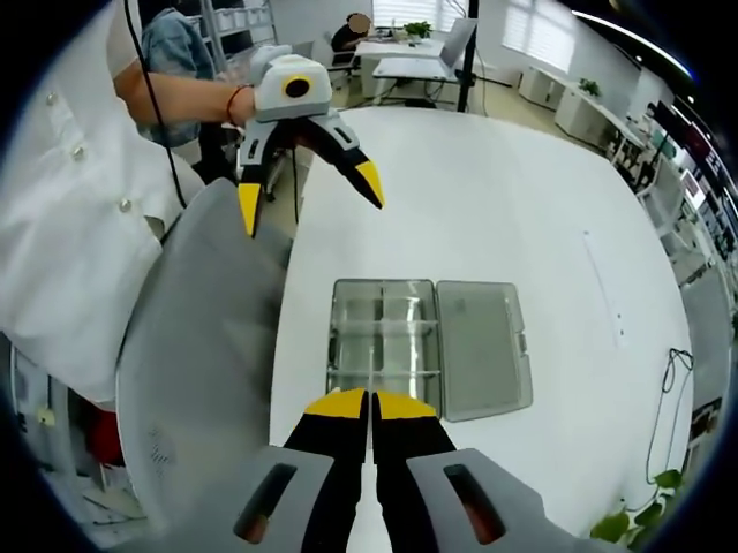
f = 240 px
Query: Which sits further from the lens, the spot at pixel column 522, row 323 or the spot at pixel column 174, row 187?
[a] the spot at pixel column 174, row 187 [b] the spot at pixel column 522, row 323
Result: b
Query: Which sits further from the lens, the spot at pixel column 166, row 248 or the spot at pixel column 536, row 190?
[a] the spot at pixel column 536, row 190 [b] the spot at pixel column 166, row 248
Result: a
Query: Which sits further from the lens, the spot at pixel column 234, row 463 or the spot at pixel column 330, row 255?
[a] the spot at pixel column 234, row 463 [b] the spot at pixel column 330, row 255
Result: b
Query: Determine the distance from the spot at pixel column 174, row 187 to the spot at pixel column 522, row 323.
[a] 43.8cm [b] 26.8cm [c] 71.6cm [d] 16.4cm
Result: a
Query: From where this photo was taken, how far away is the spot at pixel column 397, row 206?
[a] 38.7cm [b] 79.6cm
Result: a
